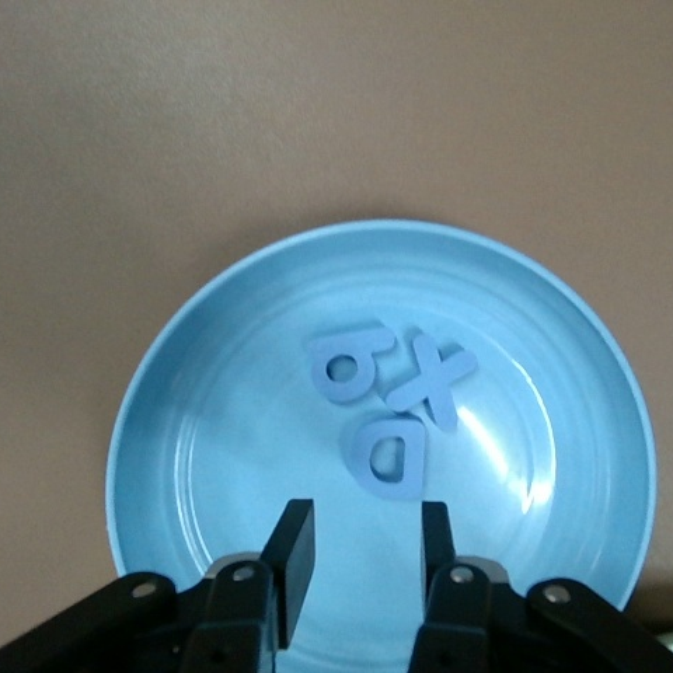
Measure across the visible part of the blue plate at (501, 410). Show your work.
Real size: about 19.1 cm
Opposite edges: (111, 446), (652, 446)
Size in the image = 652 - 111 = 541 px
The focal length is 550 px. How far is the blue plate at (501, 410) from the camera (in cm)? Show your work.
Distance = focal length * real size / size in the image = 550 * 19.1 / 541 = 19.4 cm
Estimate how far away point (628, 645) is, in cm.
9.5
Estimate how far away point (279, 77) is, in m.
0.203
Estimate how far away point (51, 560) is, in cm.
21.2
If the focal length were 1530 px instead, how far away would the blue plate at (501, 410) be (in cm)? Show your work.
Distance = focal length * real size / size in the image = 1530 * 19.1 / 541 = 54.0 cm
